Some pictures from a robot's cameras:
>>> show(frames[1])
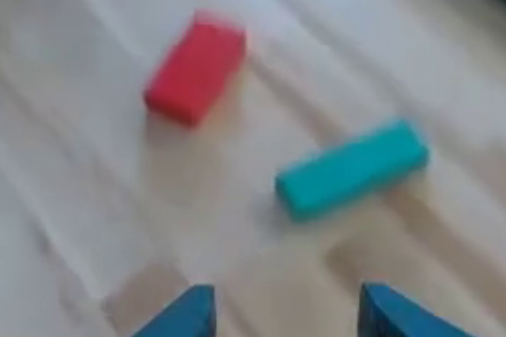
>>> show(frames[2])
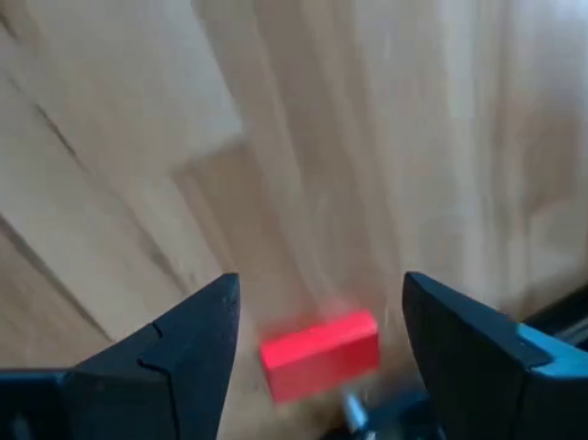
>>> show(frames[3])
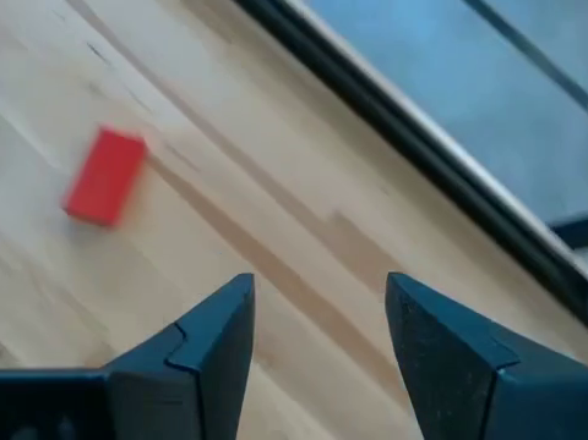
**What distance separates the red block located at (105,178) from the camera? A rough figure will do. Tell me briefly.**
Roughly 251 mm from the viewpoint.

